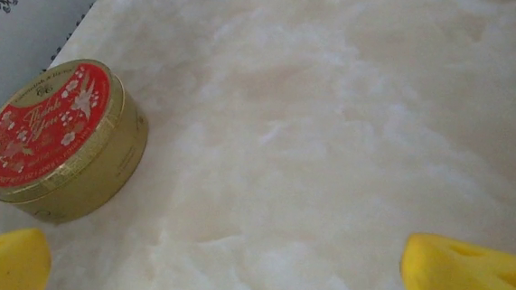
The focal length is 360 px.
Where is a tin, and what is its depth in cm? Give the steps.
Position in the image: (60, 139)
Edges: (7, 202), (122, 87)
Span in pixels = √((122 - 7)² + (202 - 87)²) = 163 px
Real span ≈ 8.6 cm
Distance from the camera = focal length × real span / span in pixels = 360 × 8.6 / 163 = 19.0 cm
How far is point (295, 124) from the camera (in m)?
0.190
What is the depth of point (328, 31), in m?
0.225
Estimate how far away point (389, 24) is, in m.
0.210
